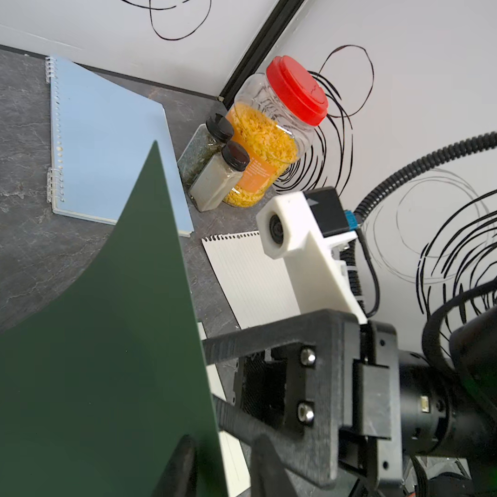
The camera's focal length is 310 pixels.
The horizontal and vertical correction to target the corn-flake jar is 2.9 inches right and 2.7 inches up.
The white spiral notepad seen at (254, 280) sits 20.0 inches from the camera.
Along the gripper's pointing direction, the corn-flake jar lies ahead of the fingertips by 17.0 inches.
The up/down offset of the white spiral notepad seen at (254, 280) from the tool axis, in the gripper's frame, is 6.3 inches down.
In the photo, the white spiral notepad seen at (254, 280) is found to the right of the gripper.
